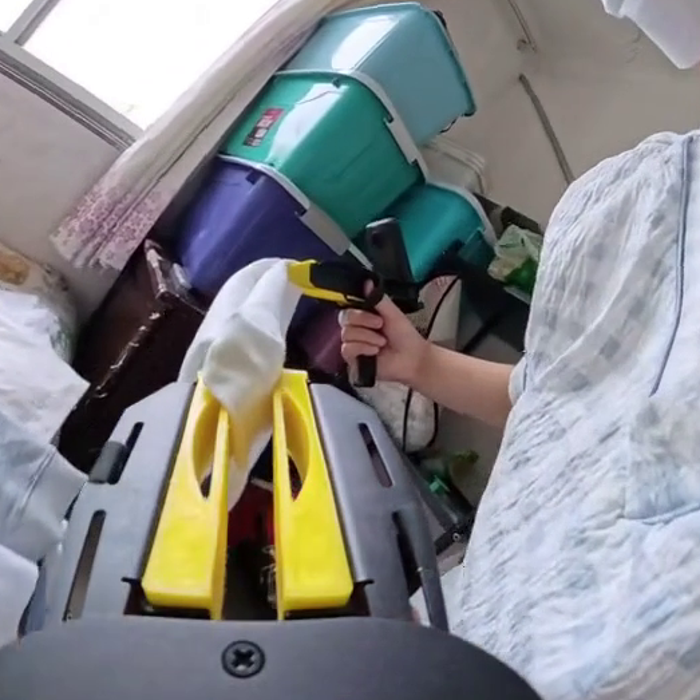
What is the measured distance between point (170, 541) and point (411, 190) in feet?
3.88

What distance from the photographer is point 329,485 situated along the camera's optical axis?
0.08m

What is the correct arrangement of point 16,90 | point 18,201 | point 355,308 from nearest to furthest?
point 355,308 → point 16,90 → point 18,201

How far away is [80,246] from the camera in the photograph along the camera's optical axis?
0.94 metres

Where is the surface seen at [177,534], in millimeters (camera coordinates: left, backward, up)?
(32, -62, -37)

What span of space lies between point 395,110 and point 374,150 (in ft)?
0.39

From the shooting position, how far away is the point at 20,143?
2.449ft

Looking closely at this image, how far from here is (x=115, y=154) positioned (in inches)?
37.10

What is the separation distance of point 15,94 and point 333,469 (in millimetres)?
1374

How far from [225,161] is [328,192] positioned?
1.128 ft

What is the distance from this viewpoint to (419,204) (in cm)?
108.4

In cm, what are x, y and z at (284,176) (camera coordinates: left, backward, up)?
(13.6, -81.4, 40.6)

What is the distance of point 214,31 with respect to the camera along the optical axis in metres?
0.98

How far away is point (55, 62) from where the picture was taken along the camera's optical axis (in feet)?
2.45

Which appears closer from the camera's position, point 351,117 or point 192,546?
point 192,546

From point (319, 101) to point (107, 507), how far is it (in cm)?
96.0

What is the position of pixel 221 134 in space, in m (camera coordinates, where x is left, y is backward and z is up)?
(0.348, -0.967, 0.650)

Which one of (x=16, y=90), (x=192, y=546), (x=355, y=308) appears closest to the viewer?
(x=192, y=546)

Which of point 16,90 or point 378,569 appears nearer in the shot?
point 378,569

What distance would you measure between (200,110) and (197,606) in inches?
47.21

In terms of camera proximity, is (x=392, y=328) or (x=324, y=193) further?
(x=324, y=193)

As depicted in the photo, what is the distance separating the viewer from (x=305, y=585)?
6.0 centimetres

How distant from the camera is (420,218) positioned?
3.506ft
